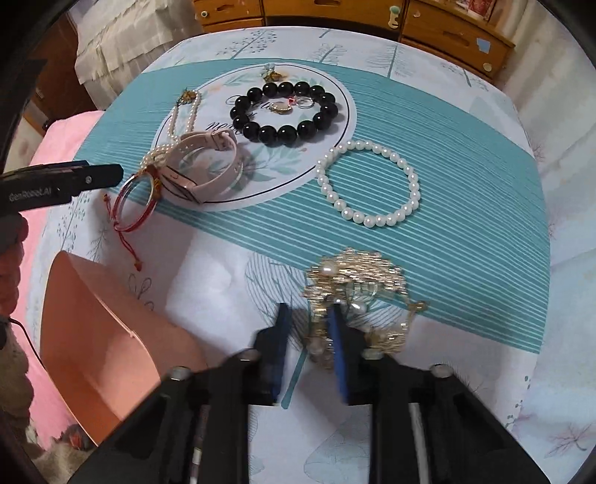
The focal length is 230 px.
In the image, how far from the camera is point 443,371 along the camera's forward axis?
0.064 meters

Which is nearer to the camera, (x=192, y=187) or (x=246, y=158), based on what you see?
(x=192, y=187)

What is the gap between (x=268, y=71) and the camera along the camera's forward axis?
7.13 inches

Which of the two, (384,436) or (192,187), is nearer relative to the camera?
(384,436)

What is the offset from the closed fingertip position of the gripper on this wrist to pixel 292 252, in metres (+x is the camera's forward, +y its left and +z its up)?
(0.015, 0.011, 0.039)

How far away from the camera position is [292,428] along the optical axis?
11.7 centimetres

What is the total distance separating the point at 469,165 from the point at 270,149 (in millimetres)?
176

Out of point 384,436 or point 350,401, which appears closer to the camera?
point 384,436

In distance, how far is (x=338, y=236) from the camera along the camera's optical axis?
0.145 metres

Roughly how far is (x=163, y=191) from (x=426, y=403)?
0.221m

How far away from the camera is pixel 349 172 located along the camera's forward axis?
0.514 feet

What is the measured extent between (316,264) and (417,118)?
0.565ft

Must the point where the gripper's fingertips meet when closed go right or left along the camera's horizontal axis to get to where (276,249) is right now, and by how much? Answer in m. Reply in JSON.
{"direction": "left", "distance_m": 0.021}

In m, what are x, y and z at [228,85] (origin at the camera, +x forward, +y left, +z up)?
(0.195, 0.091, 0.196)

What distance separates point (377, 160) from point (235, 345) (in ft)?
0.544

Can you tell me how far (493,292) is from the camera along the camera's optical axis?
0.427ft

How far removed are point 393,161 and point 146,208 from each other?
0.204 m

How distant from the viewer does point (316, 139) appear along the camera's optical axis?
0.544ft

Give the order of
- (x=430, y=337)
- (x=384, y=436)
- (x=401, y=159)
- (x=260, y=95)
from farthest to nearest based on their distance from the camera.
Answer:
1. (x=260, y=95)
2. (x=401, y=159)
3. (x=430, y=337)
4. (x=384, y=436)

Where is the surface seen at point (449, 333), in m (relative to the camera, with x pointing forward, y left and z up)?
(0.126, -0.095, -0.052)

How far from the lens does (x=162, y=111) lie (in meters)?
0.194

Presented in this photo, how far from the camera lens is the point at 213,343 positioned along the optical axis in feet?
0.433

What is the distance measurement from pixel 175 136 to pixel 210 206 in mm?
105

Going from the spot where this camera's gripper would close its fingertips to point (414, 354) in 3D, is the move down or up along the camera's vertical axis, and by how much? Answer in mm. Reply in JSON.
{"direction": "down", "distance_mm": 26}

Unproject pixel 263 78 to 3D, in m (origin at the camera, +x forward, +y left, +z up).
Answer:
(0.189, 0.048, 0.193)

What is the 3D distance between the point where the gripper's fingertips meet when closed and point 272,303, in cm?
2.5

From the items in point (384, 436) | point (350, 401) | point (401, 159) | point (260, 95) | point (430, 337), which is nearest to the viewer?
point (384, 436)
